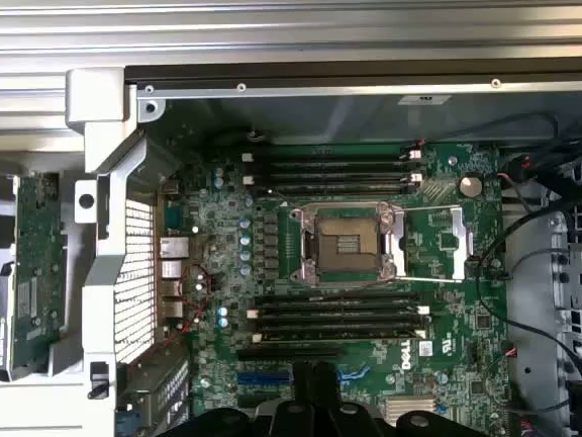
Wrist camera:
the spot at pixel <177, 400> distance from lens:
305 millimetres
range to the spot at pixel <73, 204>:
370 millimetres
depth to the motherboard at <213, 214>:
359 millimetres
